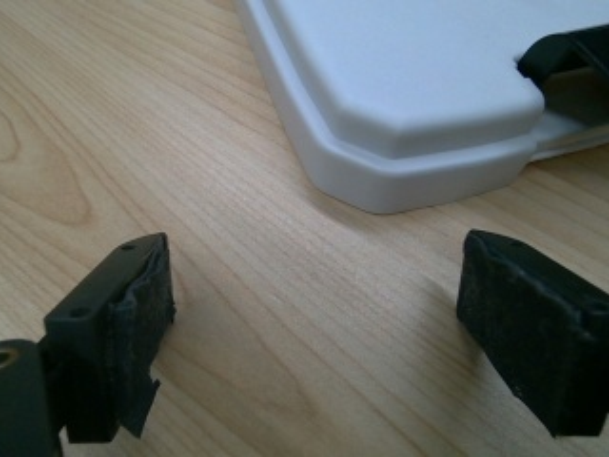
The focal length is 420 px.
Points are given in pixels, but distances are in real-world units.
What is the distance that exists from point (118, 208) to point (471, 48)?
110 mm

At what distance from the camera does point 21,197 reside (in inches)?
4.71

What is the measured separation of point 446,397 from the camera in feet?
0.33

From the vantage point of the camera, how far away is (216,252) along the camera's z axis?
11.5cm

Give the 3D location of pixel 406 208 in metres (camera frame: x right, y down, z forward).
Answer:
(0.029, -0.006, 0.122)

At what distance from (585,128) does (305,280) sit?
0.304 ft

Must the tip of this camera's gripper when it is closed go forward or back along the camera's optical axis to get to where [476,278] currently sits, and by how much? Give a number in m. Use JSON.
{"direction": "back", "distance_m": 0.026}

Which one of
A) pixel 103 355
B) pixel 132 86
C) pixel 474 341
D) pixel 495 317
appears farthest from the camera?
pixel 132 86

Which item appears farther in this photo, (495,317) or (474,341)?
(474,341)

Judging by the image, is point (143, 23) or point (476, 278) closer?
point (476, 278)

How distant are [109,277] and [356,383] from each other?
0.06 m

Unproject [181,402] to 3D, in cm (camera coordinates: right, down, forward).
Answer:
(-2.9, 4.1, 9.5)

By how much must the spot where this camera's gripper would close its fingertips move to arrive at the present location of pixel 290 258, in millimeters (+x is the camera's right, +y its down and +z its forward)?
(-6, 2, 2)

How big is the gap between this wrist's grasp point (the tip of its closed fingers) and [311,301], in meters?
0.01

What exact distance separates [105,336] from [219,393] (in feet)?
0.14

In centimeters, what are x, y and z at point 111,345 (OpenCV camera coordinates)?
(-3.0, 1.8, 6.2)

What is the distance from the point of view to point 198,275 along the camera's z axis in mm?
111

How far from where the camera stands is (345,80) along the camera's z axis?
10.8 centimetres

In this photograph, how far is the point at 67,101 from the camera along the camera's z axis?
139mm

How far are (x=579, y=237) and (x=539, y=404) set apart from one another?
0.240 ft

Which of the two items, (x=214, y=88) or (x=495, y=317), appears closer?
(x=495, y=317)

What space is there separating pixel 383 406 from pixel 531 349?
0.04 meters

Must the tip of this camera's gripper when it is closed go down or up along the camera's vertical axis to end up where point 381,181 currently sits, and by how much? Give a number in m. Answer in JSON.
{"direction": "up", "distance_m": 0.019}

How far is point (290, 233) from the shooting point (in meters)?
0.12

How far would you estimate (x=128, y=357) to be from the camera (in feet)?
0.21

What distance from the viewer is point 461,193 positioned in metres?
0.12

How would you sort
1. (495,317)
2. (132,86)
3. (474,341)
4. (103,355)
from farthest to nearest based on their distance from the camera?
(132,86)
(474,341)
(495,317)
(103,355)
